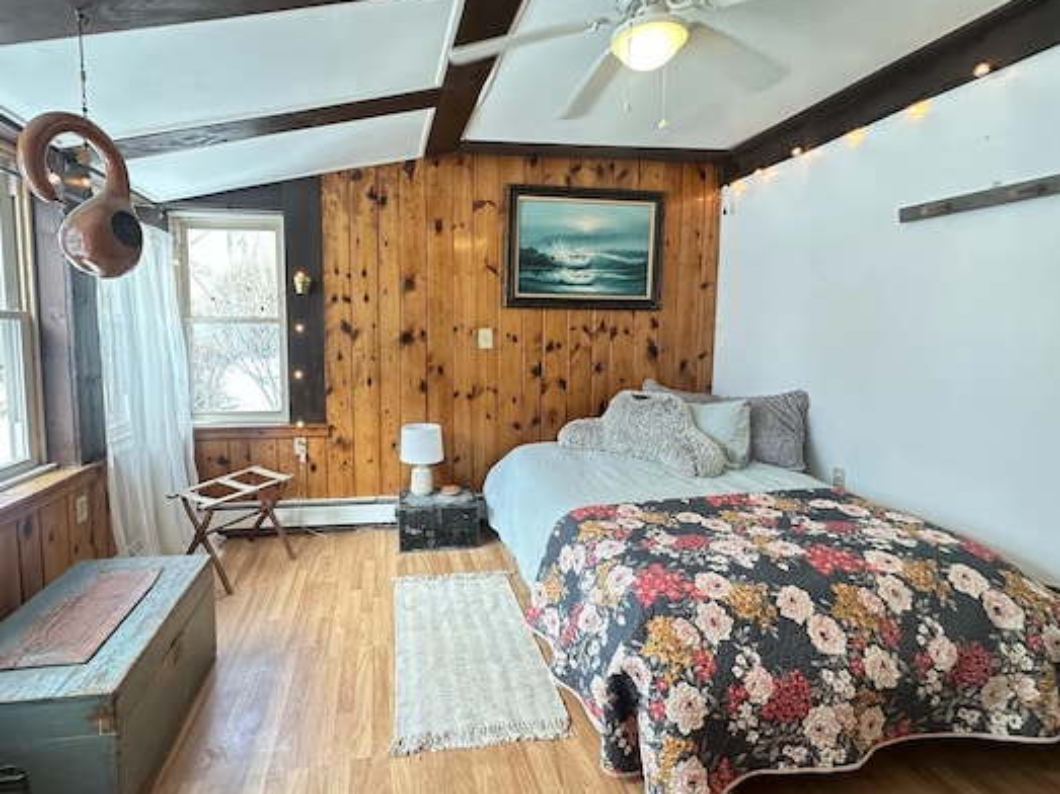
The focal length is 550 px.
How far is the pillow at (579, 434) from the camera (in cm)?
325.1
